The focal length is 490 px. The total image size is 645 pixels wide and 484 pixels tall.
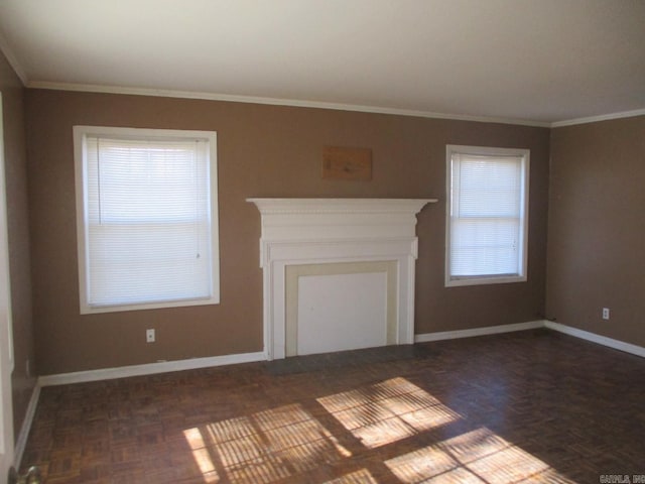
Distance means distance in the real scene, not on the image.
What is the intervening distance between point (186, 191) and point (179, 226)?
11.9 inches

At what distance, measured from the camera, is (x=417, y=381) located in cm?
396

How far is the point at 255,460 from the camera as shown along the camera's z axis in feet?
9.05

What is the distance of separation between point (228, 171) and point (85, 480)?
250cm

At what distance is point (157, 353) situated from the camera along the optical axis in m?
4.07

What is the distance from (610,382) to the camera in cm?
392

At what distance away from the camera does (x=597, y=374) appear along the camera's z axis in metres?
4.10

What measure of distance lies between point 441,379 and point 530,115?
2.83 meters

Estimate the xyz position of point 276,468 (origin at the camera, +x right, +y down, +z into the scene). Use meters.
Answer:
(-0.25, 1.25, 2.68)

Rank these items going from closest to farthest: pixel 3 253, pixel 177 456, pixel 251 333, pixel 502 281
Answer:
pixel 3 253 < pixel 177 456 < pixel 251 333 < pixel 502 281

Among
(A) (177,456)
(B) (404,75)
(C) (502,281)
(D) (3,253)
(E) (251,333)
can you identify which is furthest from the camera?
(C) (502,281)

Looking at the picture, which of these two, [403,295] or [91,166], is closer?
[91,166]

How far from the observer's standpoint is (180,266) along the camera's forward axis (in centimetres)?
413

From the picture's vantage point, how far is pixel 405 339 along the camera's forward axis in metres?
4.91

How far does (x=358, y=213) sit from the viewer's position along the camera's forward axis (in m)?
4.56

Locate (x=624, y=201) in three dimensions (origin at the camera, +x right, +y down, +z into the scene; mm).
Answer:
(2956, -400, 4754)

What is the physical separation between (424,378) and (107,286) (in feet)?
8.85

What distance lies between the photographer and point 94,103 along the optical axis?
12.3 feet

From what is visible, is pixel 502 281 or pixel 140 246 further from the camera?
pixel 502 281

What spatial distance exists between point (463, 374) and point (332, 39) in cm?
289

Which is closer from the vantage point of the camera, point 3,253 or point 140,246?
point 3,253

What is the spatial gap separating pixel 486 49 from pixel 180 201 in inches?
102

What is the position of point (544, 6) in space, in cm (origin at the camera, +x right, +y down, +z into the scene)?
(101, -107, 221)
